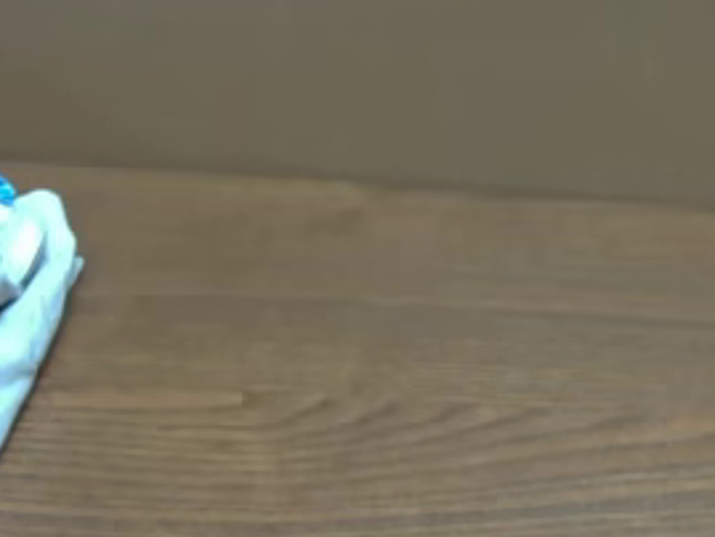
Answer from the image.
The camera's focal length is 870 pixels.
[request] Verify: the point at (548,187) has smaller depth from the camera than the point at (509,291). Answer yes or no.
[reply] no
[request] Report the depth value at the point at (299,283). Report lengths in mm.
[reply] 501
[request] Please tell me the depth of the point at (174,105) as seen from the camera. Report lengths in mm.
[reply] 624
[request] Guess how far the point at (33,461) is from the lens. Report lengths in mm.
[reply] 369
[request] What's the camera depth reading for the point at (150,27), in mm?
[reply] 600
[request] Determine whether the point at (360,229) is located at a distance greater than 1000 mm from the camera. Answer yes or no.
[reply] no
[request] How much is the distance from the point at (150,27) to the point at (548,187), in mm?
[reply] 288
